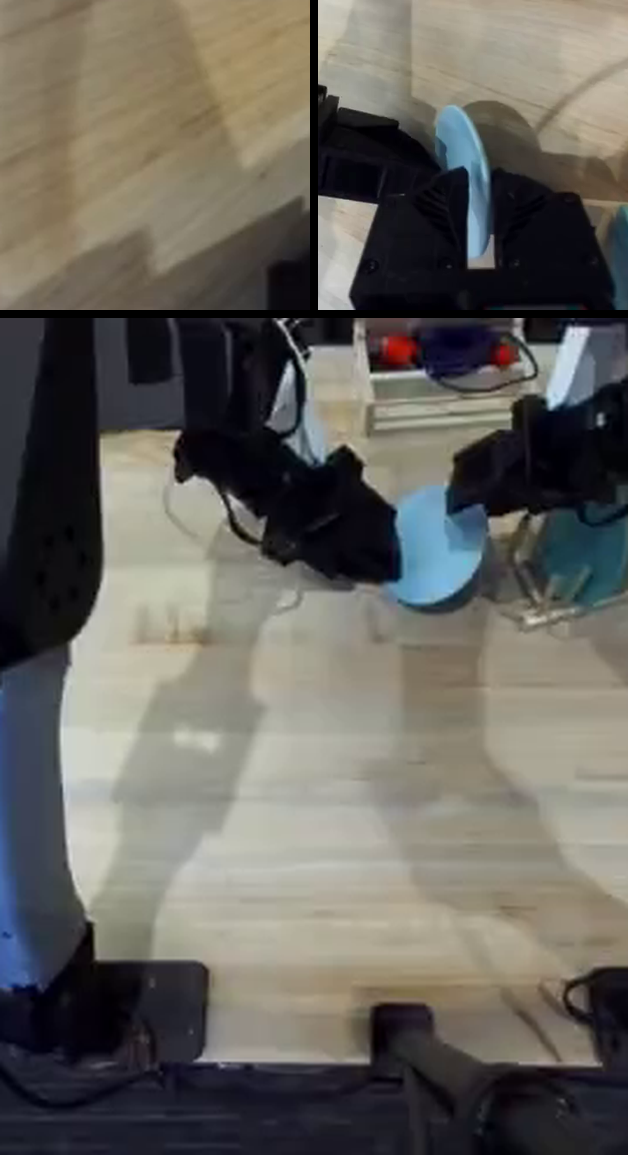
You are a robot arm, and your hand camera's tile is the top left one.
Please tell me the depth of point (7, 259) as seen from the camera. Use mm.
109 mm.
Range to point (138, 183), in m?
0.122 m.
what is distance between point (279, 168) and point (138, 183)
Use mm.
48 mm.
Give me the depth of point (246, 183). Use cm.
14.5 cm.
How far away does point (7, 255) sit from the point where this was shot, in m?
0.108 m.
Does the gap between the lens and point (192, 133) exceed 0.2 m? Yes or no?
No.
